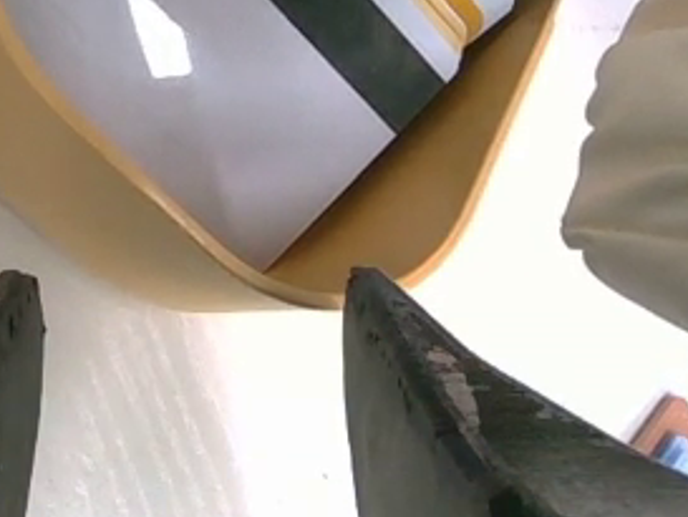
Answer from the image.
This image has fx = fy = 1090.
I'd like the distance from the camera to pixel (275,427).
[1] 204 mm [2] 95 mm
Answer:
1
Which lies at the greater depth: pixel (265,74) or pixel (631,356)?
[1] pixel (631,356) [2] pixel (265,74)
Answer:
1
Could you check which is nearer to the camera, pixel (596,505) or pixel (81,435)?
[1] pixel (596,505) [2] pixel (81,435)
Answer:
1
